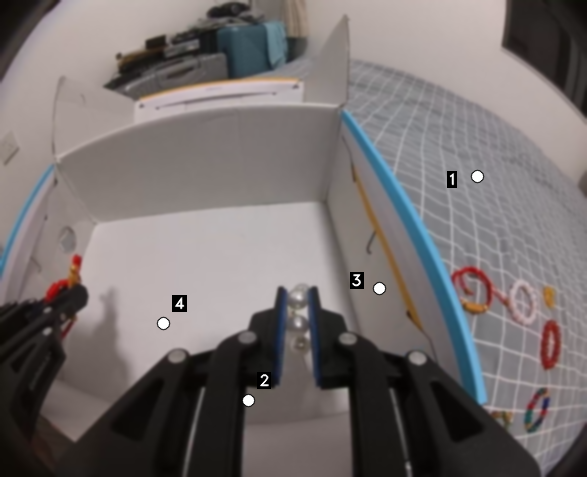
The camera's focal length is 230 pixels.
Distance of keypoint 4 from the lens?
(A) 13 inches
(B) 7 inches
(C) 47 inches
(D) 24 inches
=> B
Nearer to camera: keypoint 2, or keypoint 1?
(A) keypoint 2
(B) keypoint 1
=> A
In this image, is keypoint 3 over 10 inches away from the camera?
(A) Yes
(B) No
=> B
